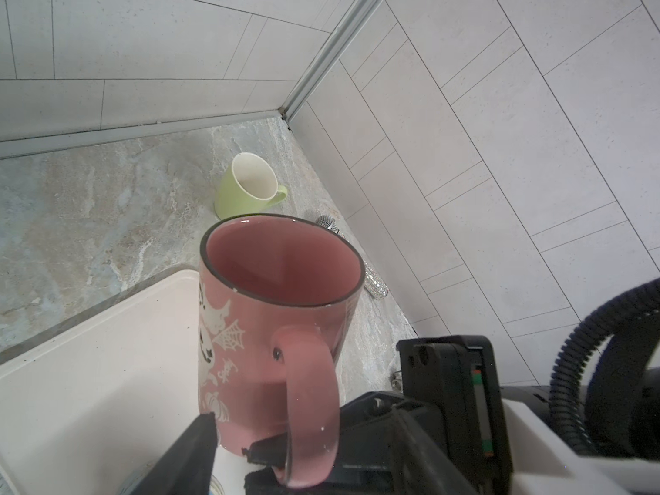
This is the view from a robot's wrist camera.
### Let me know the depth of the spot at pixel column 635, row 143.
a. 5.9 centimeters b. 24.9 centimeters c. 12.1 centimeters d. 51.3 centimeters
d.

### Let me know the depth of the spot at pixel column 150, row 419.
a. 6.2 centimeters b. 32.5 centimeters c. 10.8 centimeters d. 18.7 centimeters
b.

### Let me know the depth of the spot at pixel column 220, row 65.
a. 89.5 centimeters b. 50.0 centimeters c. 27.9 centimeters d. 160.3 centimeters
b.

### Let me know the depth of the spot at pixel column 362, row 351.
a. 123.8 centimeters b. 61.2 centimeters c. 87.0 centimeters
b.

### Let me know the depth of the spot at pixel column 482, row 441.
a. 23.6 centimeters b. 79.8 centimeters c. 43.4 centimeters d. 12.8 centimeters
d.

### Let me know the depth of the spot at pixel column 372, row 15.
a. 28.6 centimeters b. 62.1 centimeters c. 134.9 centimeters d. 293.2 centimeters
b.

